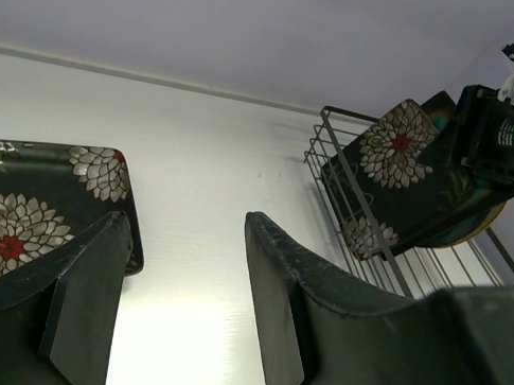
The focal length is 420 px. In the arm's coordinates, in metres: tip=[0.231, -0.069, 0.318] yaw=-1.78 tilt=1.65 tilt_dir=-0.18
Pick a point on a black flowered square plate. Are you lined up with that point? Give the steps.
Black flowered square plate: at (27, 196)
Going straight down, the gripper lands: below the image
Error right in the image ≈ -0.089 m
Error up in the image ≈ 0.212 m
Image right, in the arm's axes = (cos(yaw), sin(yaw)) = (cos(-1.78), sin(-1.78)) = (-0.208, -0.978)
Image up, in the arm's axes = (-sin(yaw), cos(yaw)) = (0.978, -0.208)
Move = error right × image right + error up × image up = -0.089 × (-0.208, -0.978) + 0.212 × (0.978, -0.208) = (0.226, 0.043) m
Goal = tip + move = (0.231, -0.069) + (0.226, 0.043) = (0.457, -0.026) m
Distance to move = √(0.226² + 0.043²) = 0.230 m
Lined up (within 0.02 m)? 0.230 ≥ 0.02, so no
